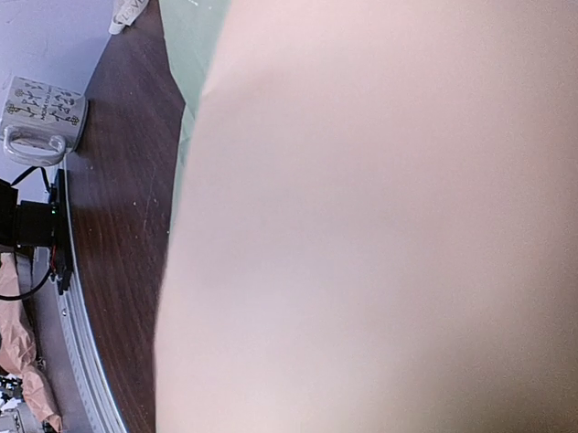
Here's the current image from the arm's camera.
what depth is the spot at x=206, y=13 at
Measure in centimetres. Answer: About 17.9 cm.
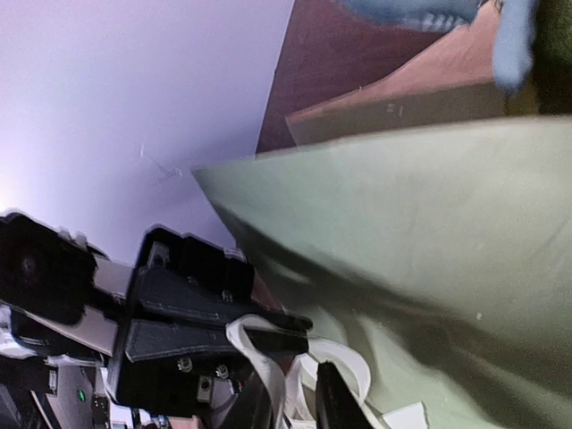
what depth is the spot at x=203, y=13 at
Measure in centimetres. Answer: About 47.1 cm.
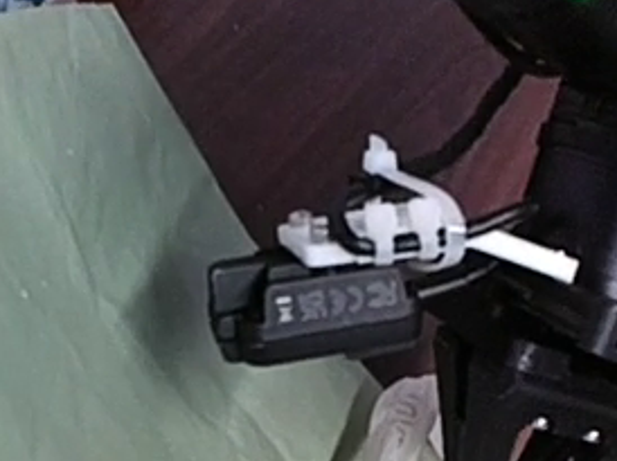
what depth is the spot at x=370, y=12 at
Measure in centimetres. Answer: About 46.3 cm.
